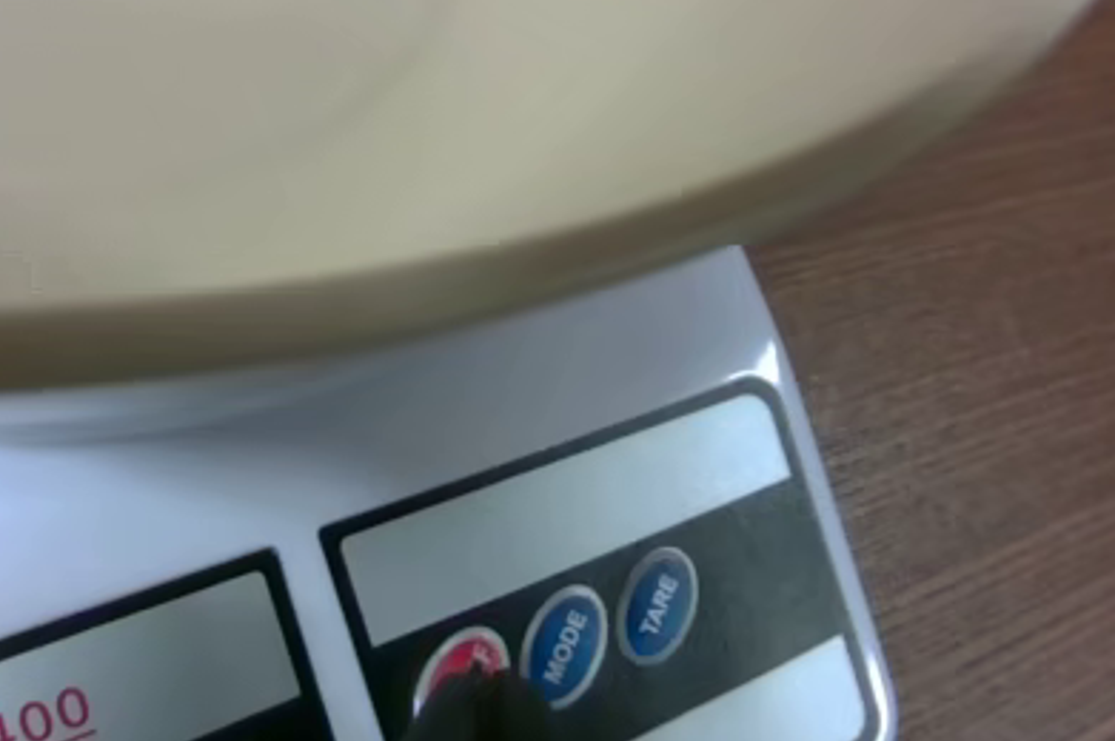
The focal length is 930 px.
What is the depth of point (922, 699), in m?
0.154
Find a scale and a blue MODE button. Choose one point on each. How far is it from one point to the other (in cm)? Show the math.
Scale: at (1, 674), depth ≈ 9.4 cm
Blue MODE button: at (566, 636), depth ≈ 11.7 cm
Offset across the image ≈ 5.9 cm
Depth offset = 11.7 − 9.4 = 2.3 cm
Distance = √(offset across the image² + depth offset²) = √(5.9² + 2.3²) = 6.3 cm
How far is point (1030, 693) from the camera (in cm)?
16.1
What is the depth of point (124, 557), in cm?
10.0
